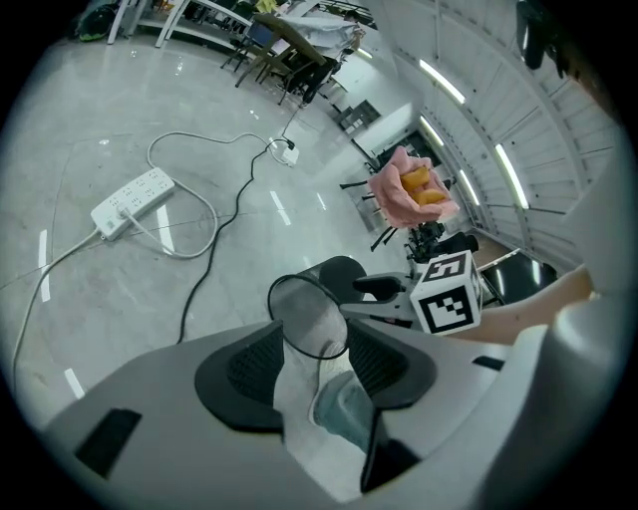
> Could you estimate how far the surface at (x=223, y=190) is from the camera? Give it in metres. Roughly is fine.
Looks like 0.44 m.
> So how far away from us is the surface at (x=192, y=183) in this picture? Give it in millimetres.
The surface at (x=192, y=183) sits about 364 mm away.
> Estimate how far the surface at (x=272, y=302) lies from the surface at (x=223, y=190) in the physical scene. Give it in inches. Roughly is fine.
My estimate is 16 in.
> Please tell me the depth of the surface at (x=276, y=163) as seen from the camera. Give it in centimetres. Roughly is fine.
About 72 cm from the camera.
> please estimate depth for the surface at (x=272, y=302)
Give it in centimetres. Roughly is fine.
Maybe 42 cm.
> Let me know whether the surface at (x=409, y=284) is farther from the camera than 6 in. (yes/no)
Yes
